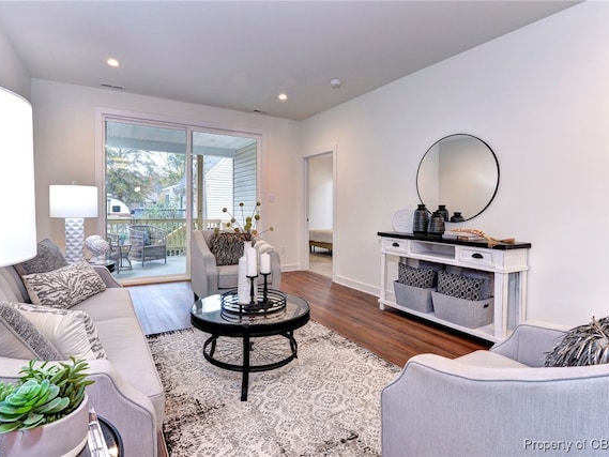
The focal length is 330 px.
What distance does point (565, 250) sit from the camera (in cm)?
260

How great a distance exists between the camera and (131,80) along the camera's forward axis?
399 cm

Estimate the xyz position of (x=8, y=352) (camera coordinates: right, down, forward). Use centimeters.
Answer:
(-91, 38, 99)

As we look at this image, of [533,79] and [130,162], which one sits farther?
[130,162]

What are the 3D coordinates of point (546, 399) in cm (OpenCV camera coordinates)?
(58, 41, 81)

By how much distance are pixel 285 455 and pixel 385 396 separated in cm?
63

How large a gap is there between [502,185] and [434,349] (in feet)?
5.16

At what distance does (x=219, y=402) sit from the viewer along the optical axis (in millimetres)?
1848

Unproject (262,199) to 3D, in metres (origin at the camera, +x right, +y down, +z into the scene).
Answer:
(-0.70, -0.48, 5.52)

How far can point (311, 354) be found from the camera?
8.09ft

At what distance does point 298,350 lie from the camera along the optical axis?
253cm

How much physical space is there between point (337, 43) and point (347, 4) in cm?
59

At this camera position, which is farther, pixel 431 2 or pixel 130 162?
pixel 130 162

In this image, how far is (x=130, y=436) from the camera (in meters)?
1.06

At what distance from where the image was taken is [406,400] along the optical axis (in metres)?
1.11

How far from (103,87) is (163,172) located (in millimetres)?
1292

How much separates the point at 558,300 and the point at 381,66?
2.74m

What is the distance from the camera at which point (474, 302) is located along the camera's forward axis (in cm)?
279

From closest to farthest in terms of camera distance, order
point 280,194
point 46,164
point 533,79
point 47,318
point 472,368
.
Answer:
1. point 472,368
2. point 47,318
3. point 533,79
4. point 46,164
5. point 280,194

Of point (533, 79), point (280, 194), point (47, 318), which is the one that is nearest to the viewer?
point (47, 318)

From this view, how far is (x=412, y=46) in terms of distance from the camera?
3.15m

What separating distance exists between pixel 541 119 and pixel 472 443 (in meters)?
2.74

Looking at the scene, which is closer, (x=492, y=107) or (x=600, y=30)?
(x=600, y=30)
